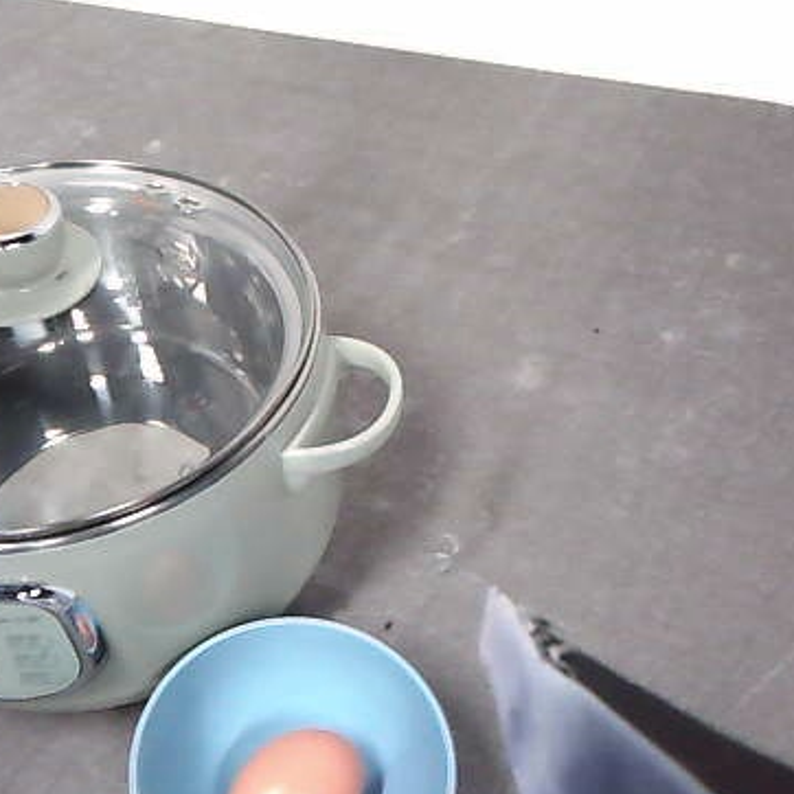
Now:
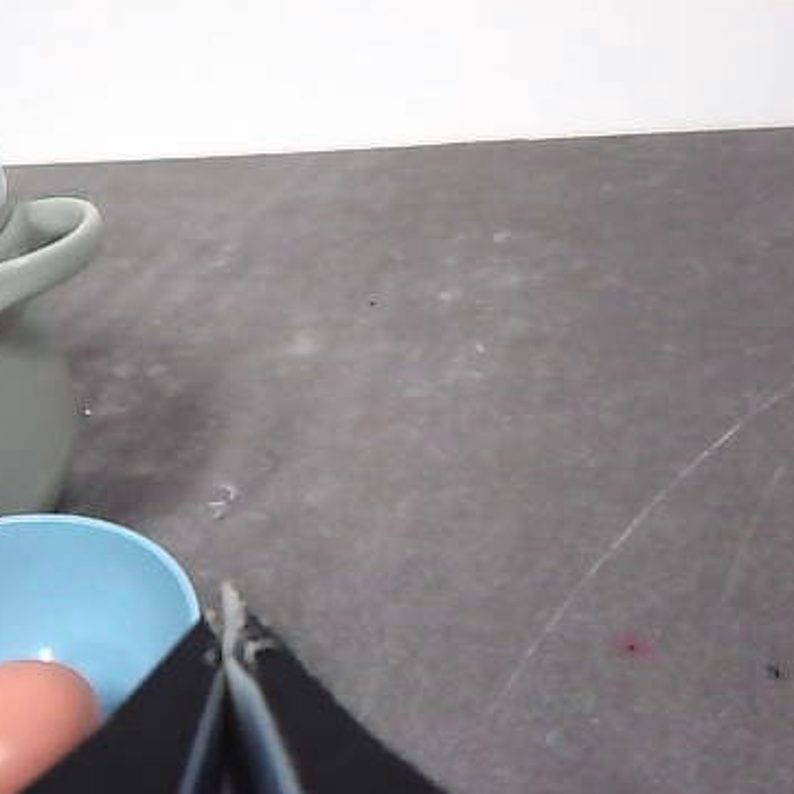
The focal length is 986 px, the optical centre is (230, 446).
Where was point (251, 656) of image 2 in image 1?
on the gripper
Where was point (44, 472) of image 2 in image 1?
[321, 541]
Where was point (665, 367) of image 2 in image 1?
out of view
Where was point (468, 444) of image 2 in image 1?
[662, 536]
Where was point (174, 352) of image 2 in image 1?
[410, 356]
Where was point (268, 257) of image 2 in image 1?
[503, 239]
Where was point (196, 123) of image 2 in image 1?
[444, 23]
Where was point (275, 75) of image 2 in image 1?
out of view
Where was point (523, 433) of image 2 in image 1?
[711, 534]
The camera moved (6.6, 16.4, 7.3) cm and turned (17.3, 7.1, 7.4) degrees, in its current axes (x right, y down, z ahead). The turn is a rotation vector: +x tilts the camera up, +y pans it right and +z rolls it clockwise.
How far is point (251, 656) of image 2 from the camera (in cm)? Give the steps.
Same point in image 1: it moves with the camera, so can't triangulate
Estimated depth ≈ 11.5 cm
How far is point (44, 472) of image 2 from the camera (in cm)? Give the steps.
Same point in image 1: (321, 541)
Lens distortion: small
Without the rotation = (321, 541) rotated by (-17.3, -7.1, -7.4) degrees = (233, 853)
Shift in y = 853 - 472 = 381 px
Pixels from centre = 853 - 446 = 407 px
Depth = (focal length * move down - pixels from centre * move ahead) / shift = (986 * 16.4 - 407 * 7.3) / 381 = (16170.4 - 2971.1) / 381 = 13199.3 / 381 = 34.6 cm
